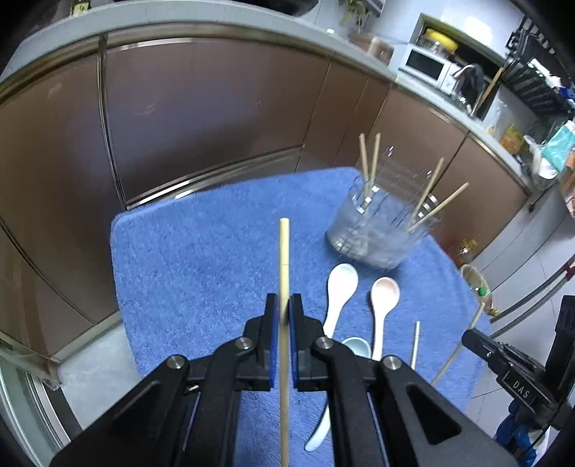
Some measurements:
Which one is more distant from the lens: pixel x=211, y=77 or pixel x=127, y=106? pixel x=211, y=77
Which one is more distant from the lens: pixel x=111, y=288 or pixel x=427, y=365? pixel x=111, y=288
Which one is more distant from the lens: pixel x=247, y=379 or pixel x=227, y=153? pixel x=227, y=153
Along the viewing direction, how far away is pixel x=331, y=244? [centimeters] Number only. 34.9
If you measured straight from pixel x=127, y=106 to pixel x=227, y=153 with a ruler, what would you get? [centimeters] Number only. 27.3
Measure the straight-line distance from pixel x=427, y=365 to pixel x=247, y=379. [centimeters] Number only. 32.8
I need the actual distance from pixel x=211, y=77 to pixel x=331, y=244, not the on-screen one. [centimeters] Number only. 37.1
